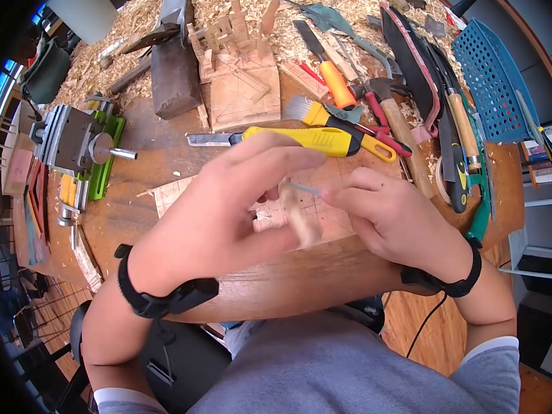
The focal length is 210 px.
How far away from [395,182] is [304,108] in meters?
0.153

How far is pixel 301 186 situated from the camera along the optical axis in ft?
0.809

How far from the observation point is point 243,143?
140 mm

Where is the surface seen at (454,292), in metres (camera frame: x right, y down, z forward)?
(0.190, 0.094, 0.155)

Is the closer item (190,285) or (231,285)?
(190,285)

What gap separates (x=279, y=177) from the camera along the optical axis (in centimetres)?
13.1

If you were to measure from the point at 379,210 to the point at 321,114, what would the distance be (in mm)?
151

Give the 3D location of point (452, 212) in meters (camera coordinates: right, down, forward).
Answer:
(0.280, 0.009, 0.254)

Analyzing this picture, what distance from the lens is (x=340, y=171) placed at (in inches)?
9.67

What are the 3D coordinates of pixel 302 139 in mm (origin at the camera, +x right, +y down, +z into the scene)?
(30, -78, 236)

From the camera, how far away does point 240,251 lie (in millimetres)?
138

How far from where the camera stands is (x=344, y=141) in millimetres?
231

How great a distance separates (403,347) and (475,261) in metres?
1.300

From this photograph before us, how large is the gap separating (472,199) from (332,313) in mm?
347

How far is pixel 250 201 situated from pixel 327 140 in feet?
0.480

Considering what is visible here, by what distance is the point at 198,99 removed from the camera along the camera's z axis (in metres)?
0.242

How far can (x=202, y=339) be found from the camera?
0.555 metres

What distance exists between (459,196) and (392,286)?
0.554 feet

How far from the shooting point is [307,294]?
0.846 ft
